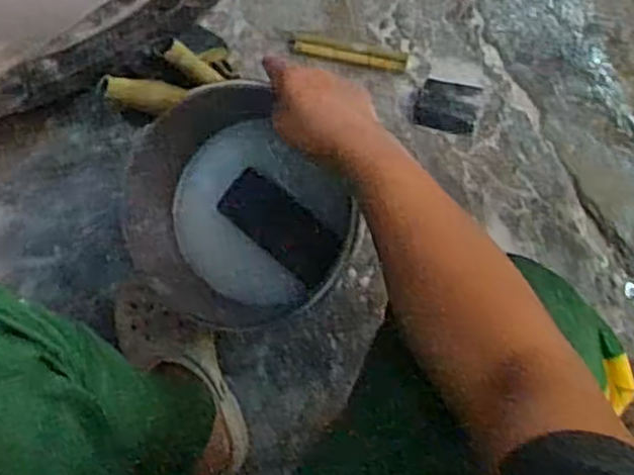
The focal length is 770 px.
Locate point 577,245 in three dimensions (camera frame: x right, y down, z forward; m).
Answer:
(0.298, 0.009, 0.883)

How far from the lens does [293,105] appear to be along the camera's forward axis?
666 mm

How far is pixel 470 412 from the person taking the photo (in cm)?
52.3

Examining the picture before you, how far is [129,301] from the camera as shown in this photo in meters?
0.943

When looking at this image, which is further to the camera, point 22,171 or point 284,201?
point 22,171

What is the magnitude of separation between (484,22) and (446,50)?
0.176 ft

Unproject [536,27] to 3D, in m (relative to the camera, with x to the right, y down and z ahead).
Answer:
(0.255, -0.244, 0.897)

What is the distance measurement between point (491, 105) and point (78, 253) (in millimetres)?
549

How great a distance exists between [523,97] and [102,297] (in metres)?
0.557

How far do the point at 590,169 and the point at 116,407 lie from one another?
57.3 centimetres

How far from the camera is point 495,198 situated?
894mm

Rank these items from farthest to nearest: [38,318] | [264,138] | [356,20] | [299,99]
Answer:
[356,20], [264,138], [299,99], [38,318]

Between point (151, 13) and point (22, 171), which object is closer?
point (151, 13)

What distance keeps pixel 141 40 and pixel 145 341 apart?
0.358 metres

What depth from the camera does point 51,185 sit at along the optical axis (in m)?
1.005

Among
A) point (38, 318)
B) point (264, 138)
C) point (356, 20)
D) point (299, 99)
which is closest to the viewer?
point (38, 318)

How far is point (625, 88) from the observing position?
88.0 cm

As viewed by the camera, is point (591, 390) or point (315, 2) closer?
point (591, 390)

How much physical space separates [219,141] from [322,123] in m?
0.213

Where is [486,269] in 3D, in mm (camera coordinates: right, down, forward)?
(118, 22, 537)

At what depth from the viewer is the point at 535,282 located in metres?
0.606

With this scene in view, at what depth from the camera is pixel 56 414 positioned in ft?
1.782

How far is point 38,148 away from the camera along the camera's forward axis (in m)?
1.005
